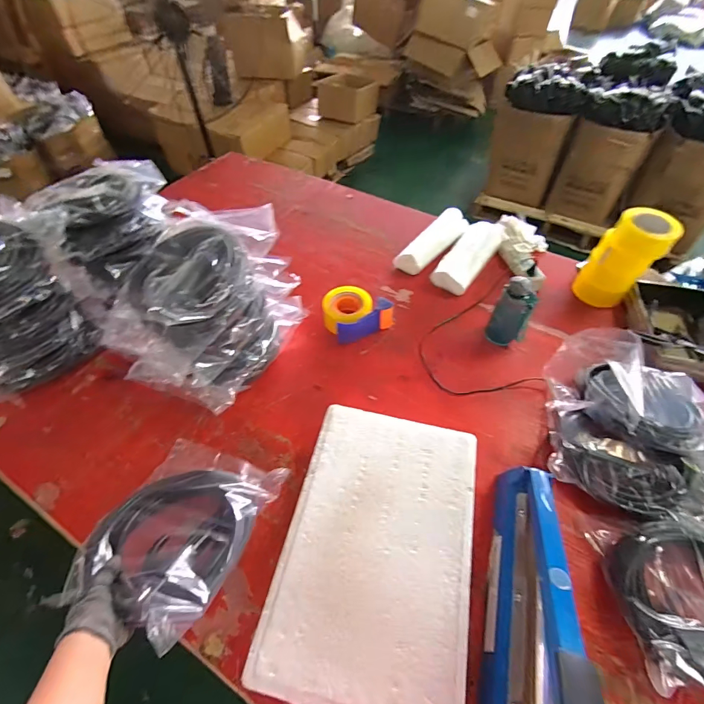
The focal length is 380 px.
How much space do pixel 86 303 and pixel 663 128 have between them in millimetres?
2347

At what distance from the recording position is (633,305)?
2.972 feet

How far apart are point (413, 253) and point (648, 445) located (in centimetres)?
65.5

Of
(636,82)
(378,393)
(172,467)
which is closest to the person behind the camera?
(172,467)

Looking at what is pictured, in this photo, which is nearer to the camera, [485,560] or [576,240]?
[485,560]

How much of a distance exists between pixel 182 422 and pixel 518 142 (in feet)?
6.894

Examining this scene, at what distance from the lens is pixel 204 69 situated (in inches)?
74.96

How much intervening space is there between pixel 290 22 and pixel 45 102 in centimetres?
134.3

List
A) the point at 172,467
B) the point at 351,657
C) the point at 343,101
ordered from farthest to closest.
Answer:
the point at 343,101 > the point at 172,467 > the point at 351,657

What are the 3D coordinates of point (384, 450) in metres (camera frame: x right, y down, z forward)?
(0.057, 0.174, 0.667)

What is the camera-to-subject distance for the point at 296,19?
2187mm

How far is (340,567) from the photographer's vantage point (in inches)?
21.98

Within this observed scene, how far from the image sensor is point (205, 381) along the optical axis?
67.0 centimetres

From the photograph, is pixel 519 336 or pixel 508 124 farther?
pixel 508 124

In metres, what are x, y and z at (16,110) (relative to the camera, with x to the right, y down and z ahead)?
(-1.555, -1.119, 1.737)

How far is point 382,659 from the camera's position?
49.7 centimetres

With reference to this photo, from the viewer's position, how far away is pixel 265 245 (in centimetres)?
68.4

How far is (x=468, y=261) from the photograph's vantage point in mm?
1002

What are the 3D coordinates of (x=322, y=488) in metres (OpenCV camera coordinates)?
(-0.049, 0.227, 0.626)

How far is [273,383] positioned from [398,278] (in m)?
0.454

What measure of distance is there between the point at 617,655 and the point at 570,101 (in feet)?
7.120

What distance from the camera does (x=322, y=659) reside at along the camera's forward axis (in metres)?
0.493

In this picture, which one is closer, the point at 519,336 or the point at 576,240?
the point at 519,336
